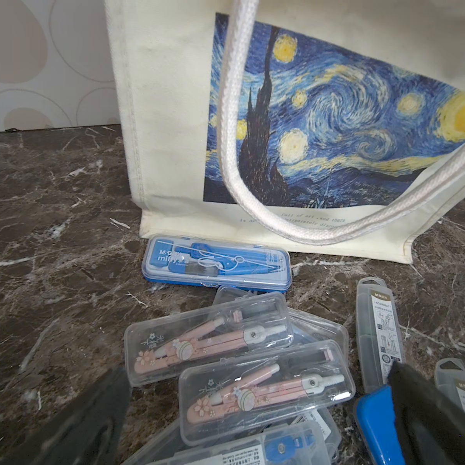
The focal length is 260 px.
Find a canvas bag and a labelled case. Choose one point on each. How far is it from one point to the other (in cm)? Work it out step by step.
Canvas bag: pixel (389, 78), depth ≈ 19.6 cm
Labelled case: pixel (242, 393), depth ≈ 19.2 cm
Difference in the image plane ≈ 24.6 cm
Depth difference = 19.6 − 19.2 = 0.4 cm
Distance = √(difference in the image plane² + depth difference²) = √(24.6² + 0.4²) = 24.6 cm
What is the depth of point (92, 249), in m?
0.273
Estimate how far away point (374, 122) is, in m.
0.227
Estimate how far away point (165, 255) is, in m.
0.270
